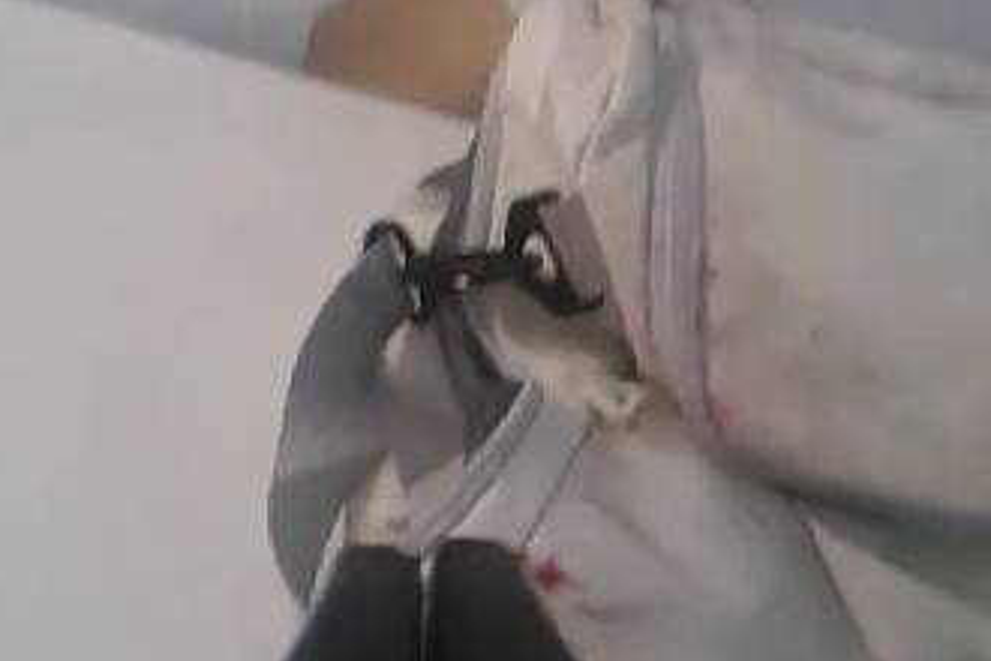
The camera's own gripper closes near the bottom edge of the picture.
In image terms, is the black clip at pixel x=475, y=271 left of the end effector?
No
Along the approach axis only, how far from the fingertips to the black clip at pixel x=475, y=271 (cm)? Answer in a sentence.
I'd say 41.9 centimetres.
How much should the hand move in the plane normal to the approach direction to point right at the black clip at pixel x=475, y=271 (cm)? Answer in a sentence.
You'd move 2.2 centimetres to the right and 13.6 centimetres down.
